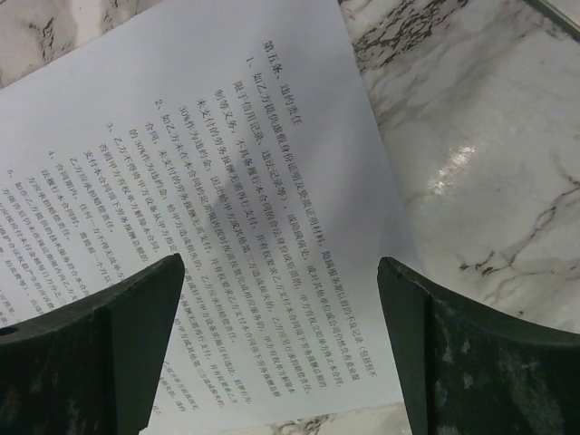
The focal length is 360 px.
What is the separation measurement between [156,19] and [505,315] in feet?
0.526

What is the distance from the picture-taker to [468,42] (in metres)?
0.130

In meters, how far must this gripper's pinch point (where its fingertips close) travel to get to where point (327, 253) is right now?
0.027

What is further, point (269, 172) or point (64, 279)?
point (64, 279)

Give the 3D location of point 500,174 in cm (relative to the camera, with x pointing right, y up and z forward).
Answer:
(8.4, 1.8, 14.2)

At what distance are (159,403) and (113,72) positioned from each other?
0.599 ft

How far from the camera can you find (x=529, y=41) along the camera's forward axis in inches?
5.00

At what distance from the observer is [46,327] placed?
78 millimetres

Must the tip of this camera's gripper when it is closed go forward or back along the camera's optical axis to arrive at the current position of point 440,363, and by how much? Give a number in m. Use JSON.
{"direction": "back", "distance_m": 0.061}

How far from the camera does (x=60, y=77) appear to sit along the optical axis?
6.13 inches

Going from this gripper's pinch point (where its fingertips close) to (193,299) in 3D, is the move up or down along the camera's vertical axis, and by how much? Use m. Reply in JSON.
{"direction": "down", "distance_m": 0.021}

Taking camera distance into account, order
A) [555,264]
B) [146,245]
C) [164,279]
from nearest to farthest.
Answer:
[164,279], [555,264], [146,245]

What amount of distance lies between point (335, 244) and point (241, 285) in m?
0.052

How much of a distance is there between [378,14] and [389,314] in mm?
113

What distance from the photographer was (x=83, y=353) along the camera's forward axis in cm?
8.0

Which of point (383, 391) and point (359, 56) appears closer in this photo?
point (359, 56)

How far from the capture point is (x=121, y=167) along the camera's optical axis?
0.165 m

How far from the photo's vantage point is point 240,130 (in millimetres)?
152

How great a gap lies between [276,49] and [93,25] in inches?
3.11

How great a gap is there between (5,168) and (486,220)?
22.7cm

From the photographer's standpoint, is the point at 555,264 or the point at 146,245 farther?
the point at 146,245

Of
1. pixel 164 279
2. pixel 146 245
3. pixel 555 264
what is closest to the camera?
pixel 164 279

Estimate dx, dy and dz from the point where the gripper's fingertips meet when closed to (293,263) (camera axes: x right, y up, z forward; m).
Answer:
(0.006, -0.001, 0.019)

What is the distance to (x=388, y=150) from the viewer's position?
14.6 cm

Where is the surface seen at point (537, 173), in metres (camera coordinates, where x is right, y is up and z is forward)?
(0.098, 0.019, 0.140)

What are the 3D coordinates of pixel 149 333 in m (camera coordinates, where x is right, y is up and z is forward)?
(-0.047, -0.037, 0.116)

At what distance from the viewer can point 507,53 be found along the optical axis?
12.9 cm
